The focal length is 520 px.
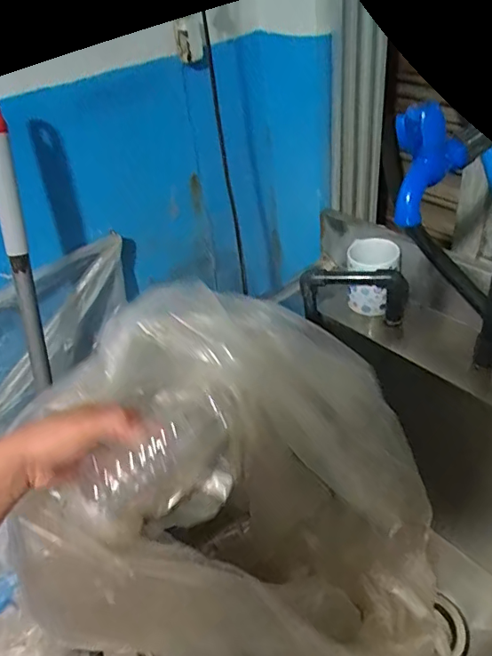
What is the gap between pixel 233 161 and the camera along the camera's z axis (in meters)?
0.964

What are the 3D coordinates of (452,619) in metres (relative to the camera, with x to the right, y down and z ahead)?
(0.329, 0.464, 0.832)

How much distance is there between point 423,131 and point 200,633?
452 mm

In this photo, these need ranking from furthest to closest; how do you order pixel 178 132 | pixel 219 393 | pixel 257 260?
pixel 257 260 → pixel 178 132 → pixel 219 393

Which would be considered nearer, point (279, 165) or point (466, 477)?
point (466, 477)

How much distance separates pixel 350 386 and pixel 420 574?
36.5cm

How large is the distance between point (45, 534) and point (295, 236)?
0.849 meters

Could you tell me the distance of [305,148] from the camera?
42.55 inches

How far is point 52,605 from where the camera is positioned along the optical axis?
452 millimetres

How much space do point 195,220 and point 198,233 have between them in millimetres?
28

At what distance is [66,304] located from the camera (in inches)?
34.22

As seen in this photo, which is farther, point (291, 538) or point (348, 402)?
point (291, 538)

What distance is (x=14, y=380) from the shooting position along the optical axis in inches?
32.70

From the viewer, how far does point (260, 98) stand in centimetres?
96.0

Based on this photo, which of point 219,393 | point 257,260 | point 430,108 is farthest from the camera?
point 257,260

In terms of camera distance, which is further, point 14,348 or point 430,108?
point 14,348

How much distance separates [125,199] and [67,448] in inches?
21.98

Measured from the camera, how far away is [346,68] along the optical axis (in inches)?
32.69

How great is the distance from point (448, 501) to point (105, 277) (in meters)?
0.693

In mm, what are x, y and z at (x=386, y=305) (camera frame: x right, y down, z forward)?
(218, -35, 806)

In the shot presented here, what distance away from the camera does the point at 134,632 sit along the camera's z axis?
1.441ft

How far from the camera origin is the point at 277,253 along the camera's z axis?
3.756ft

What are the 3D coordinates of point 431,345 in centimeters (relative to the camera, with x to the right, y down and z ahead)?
(30.6, 2.9, 86.2)
